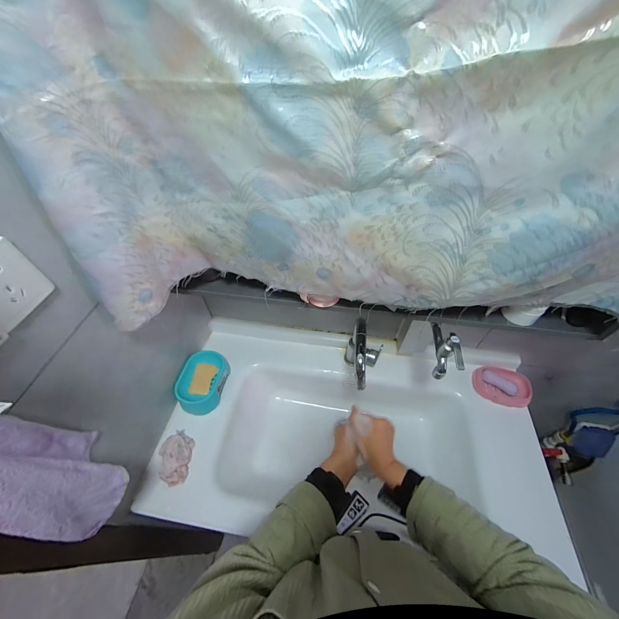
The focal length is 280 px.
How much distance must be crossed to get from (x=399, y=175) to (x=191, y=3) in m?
0.258

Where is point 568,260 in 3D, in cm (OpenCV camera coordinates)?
(33.5, -6.3, 36.3)

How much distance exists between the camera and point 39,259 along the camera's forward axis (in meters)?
0.385

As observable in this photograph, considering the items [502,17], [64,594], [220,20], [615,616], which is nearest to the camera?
[502,17]

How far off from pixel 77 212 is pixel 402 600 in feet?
1.959

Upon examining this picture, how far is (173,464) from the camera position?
0.631 m

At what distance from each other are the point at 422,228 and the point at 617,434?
116.0cm

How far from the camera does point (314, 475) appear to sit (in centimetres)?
48.1

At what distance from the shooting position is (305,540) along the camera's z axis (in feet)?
1.334

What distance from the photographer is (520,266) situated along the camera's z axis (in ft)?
1.251

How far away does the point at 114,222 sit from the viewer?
0.395 m

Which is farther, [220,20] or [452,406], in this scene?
[452,406]

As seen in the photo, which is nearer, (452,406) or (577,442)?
(452,406)

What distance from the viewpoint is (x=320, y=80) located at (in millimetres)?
278

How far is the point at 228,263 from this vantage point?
523mm

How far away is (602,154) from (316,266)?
34.8 cm

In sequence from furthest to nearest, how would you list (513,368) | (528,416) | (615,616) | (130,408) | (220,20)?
(513,368) → (528,416) → (130,408) → (615,616) → (220,20)

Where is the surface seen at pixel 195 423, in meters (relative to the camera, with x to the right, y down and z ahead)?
(-0.301, 0.300, 0.742)

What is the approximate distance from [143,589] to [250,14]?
1.721 meters

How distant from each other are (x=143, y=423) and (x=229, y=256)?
44.5cm

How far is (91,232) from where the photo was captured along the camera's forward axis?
0.383m

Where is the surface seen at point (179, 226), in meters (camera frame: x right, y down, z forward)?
(-0.222, -0.141, 0.478)
